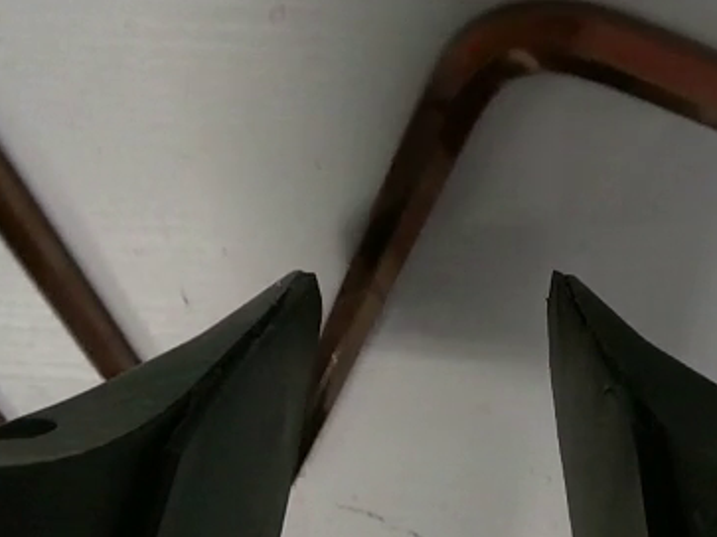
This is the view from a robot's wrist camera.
distance camera to the spot at pixel (328, 168) ... 14.9 cm
the flat hex key seen at (445, 115) depth estimate ... 13.2 cm
depth reading for the spot at pixel (46, 162) ... 16.4 cm
more remote of the spot at pixel (123, 275) and the spot at pixel (196, 376) ... the spot at pixel (123, 275)
the spot at pixel (455, 356) distance from viewpoint ... 18.4 cm
the spot at pixel (289, 443) depth (from camera) ... 13.4 cm
the spot at pixel (97, 44) observed depth ... 13.9 cm
